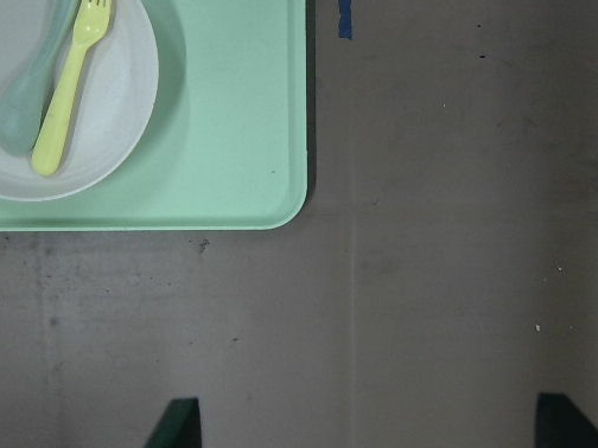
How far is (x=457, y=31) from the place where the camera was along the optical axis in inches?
16.55

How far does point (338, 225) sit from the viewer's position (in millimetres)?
443

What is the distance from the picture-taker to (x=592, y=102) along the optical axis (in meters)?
0.425

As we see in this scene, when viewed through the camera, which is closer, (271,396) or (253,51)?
(253,51)

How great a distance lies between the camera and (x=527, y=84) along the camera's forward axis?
16.72 inches

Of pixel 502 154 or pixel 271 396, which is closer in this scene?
pixel 502 154

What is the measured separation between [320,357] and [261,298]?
0.070 meters

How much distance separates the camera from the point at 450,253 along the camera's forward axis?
1.457ft

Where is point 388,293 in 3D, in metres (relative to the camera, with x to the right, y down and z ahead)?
(0.074, 0.057, 0.450)

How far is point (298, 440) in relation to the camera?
46.9 centimetres

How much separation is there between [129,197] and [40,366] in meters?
0.161

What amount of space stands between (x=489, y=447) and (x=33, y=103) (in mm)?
466

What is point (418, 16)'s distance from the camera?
16.51 inches

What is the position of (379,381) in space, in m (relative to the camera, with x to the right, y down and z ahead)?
(0.067, 0.131, 0.460)

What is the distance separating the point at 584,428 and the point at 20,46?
453 millimetres

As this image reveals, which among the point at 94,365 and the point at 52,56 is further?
the point at 94,365

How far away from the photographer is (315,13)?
0.421 meters

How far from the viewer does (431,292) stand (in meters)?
0.449

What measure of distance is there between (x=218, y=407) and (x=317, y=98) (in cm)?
26.7

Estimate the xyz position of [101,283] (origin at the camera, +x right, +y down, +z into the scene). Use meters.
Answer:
(-0.160, 0.048, 0.455)

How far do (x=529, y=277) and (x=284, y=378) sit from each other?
0.722 feet
